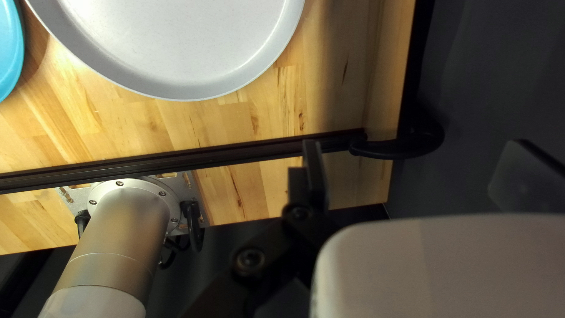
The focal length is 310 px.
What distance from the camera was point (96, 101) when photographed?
0.359 m

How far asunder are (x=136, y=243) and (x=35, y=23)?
0.248 metres

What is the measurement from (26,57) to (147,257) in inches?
9.77

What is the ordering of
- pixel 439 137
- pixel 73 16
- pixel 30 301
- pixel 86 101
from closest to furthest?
1. pixel 73 16
2. pixel 86 101
3. pixel 439 137
4. pixel 30 301

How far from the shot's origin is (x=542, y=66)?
0.292 m

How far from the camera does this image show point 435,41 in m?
0.363

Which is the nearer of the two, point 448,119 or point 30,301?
point 448,119

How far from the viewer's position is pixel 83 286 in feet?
1.015

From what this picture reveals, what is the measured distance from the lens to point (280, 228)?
10.3 centimetres

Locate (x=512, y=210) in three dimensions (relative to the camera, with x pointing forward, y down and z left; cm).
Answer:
(13.7, 2.3, -10.2)

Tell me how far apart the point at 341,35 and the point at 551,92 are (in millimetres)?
204

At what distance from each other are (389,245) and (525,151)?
9.7 centimetres

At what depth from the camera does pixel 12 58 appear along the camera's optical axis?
0.313 m

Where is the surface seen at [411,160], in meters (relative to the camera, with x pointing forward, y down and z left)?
(0.495, 0.004, -0.209)

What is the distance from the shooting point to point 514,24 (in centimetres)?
30.6

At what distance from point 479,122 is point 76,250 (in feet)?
1.602

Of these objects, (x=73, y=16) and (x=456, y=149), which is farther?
(x=456, y=149)

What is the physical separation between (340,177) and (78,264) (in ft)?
1.116

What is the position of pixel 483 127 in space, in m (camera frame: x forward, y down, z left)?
(0.364, -0.035, -0.239)

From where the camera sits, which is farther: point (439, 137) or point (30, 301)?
point (30, 301)

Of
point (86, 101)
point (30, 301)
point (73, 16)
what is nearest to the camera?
point (73, 16)

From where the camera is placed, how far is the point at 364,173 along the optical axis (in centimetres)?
45.9

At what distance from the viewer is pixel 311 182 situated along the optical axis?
0.112 metres
